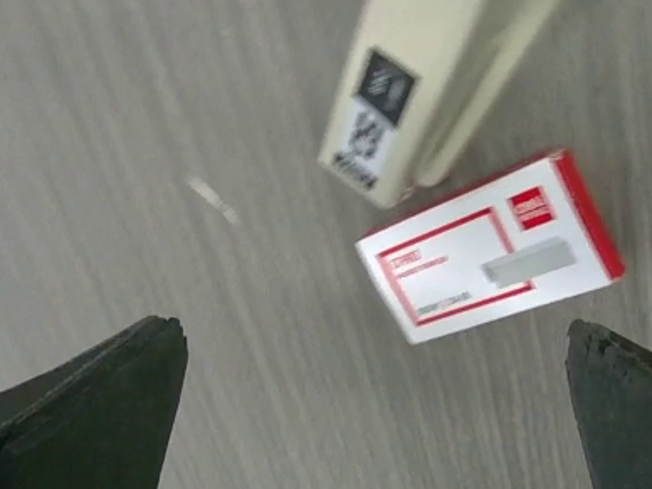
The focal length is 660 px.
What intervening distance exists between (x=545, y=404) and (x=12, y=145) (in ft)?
0.80

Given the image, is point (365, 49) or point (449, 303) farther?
point (449, 303)

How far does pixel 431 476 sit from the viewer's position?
0.25 m

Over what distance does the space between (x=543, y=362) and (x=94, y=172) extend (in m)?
0.19

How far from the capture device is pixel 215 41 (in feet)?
0.71

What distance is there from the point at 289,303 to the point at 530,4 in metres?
0.14

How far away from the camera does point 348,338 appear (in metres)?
0.24

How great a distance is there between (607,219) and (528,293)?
0.097 feet

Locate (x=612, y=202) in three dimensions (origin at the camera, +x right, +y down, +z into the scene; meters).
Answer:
(0.077, -0.011, 0.172)

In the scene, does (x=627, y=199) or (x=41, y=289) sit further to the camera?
(x=41, y=289)

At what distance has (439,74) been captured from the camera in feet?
0.45

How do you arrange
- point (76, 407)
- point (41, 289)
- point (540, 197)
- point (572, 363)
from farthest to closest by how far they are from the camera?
point (41, 289)
point (540, 197)
point (572, 363)
point (76, 407)

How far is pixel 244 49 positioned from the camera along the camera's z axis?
213 mm

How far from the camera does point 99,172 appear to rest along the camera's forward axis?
274 millimetres

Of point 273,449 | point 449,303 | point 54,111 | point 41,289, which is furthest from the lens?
point 41,289

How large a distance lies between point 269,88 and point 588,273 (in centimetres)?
11.4

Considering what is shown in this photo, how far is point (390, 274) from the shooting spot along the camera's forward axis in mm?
205

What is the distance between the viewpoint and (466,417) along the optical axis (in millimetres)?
230

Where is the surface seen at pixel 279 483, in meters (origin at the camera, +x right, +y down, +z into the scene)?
(-0.021, 0.109, 0.303)

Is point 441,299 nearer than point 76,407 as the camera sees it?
No

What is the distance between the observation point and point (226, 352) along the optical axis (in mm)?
283

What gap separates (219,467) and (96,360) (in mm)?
224

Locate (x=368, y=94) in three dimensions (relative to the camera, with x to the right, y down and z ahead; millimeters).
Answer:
(10, -34, 150)
